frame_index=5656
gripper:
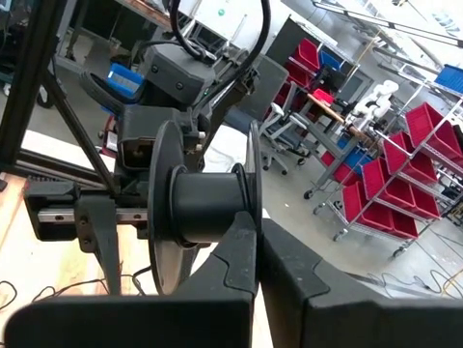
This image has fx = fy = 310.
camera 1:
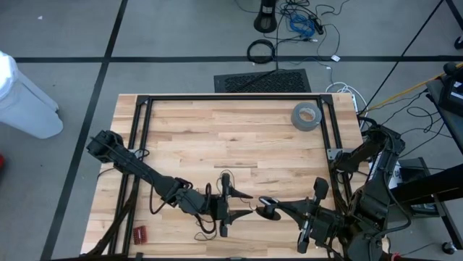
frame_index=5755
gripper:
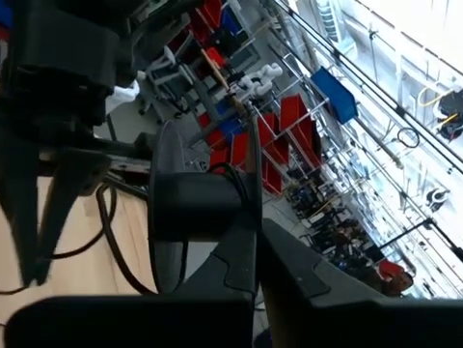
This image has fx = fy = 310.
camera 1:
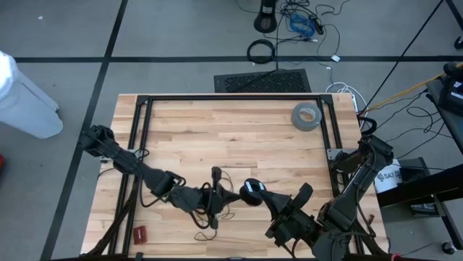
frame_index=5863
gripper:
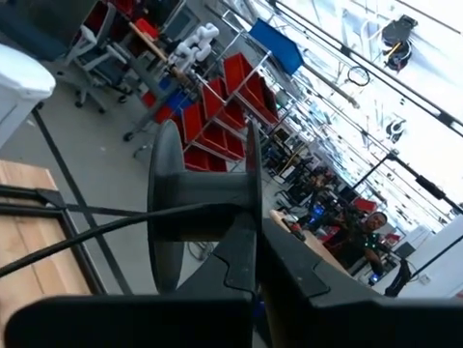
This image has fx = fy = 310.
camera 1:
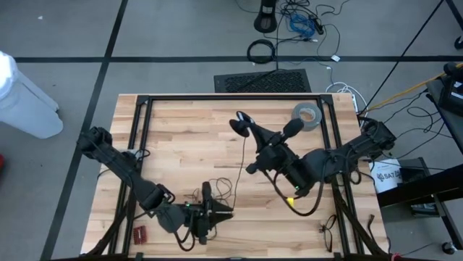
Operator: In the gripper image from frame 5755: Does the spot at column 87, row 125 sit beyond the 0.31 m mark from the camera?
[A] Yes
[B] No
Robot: [B]
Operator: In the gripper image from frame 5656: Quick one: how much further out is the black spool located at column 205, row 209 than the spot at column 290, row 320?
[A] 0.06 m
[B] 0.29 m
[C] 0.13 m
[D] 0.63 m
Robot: [A]
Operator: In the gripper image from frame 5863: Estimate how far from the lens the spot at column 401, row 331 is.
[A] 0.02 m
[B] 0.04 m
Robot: [B]
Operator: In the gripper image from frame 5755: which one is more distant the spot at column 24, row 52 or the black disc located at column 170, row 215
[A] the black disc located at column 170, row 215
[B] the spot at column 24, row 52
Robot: [B]
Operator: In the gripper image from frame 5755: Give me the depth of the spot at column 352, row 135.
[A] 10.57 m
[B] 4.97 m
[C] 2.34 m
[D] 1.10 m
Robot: [B]
